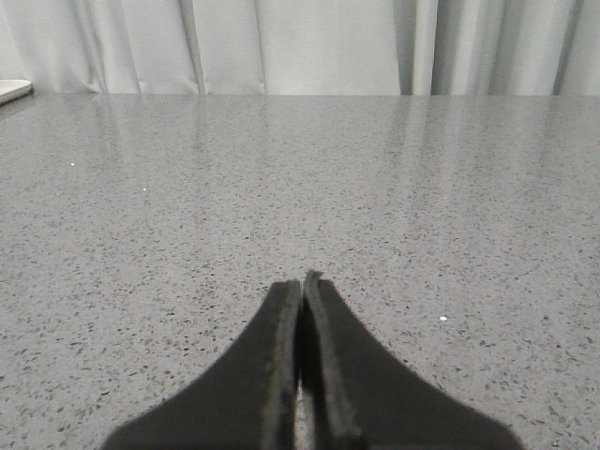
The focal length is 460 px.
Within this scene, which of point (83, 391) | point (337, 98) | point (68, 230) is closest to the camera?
point (83, 391)

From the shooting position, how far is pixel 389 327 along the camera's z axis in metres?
0.223

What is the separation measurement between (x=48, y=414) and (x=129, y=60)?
579 millimetres

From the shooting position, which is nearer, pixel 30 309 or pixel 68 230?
pixel 30 309

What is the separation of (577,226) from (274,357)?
0.992 ft

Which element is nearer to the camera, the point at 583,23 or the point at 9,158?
the point at 9,158

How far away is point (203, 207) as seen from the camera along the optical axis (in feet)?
1.117

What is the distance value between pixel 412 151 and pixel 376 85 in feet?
0.800

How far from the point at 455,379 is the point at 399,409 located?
0.479 ft

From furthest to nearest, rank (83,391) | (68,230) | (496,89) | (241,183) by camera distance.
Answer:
(496,89) > (241,183) > (68,230) > (83,391)

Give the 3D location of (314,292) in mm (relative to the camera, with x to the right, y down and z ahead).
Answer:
(3, 21, 111)

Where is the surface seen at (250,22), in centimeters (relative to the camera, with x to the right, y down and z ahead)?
(-6.8, -24.7, 62.8)

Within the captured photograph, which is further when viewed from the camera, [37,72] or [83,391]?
[37,72]

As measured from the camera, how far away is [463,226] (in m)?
0.314

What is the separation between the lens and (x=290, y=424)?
2.96 inches

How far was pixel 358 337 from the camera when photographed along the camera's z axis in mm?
88

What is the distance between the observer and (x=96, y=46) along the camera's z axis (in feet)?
2.176

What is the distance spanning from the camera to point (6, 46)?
66.4 cm

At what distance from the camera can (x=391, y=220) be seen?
1.054 ft

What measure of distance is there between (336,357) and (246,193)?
0.949 feet

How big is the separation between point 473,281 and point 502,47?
0.537m

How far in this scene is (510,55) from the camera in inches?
26.41

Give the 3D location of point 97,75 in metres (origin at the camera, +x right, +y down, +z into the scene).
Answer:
(-0.297, -0.188, 0.677)
